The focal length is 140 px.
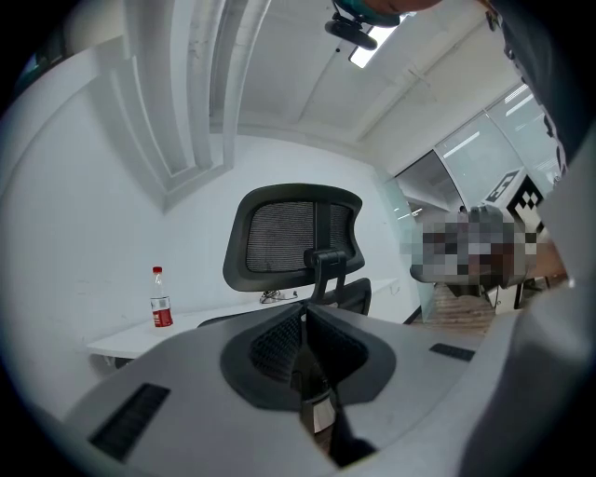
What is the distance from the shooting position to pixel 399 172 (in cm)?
222.8

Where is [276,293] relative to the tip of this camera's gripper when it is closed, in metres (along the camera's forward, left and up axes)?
(0.678, 0.149, -0.280)

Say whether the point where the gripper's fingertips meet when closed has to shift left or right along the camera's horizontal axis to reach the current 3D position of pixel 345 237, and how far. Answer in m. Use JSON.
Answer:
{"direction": "right", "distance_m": 0.109}

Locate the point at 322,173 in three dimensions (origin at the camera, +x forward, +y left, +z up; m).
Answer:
(1.512, -0.258, 0.728)

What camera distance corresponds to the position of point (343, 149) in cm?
210.4

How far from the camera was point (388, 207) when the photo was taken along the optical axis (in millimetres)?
1918

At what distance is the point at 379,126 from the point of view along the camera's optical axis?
7.057 feet

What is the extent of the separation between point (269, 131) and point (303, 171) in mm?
815

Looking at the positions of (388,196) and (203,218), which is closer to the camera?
(203,218)

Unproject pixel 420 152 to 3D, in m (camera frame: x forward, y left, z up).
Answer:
(1.776, -2.098, 1.487)

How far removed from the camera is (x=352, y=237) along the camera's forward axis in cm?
36.6

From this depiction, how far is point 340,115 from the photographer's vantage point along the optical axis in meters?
1.891

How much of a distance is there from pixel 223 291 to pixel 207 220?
0.491m

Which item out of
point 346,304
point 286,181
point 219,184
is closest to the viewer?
point 346,304

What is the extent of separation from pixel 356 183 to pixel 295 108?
1.413 metres

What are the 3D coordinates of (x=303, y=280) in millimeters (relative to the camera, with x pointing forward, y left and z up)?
(257, -6, -82)

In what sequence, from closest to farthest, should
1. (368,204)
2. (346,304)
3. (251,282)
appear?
(251,282), (346,304), (368,204)

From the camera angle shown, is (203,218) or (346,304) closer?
(346,304)

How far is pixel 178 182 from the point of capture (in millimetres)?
852

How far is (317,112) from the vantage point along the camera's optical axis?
5.847 ft

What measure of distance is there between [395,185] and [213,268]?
3021 millimetres

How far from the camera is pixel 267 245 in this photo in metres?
0.251

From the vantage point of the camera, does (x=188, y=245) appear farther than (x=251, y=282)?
Yes

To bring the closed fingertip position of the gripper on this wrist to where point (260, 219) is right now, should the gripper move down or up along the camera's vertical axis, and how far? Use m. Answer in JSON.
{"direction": "up", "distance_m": 0.085}

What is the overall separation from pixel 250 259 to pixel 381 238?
5.592 ft

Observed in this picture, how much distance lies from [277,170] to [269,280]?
1259 millimetres

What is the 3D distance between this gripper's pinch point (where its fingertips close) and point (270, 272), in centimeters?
15.5
